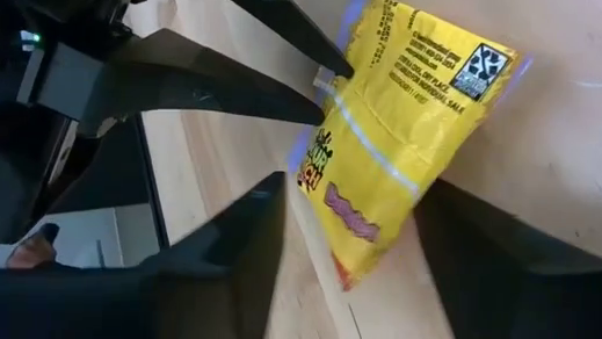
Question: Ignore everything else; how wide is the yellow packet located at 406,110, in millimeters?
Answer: 71 millimeters

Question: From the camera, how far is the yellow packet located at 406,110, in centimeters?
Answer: 10 centimeters

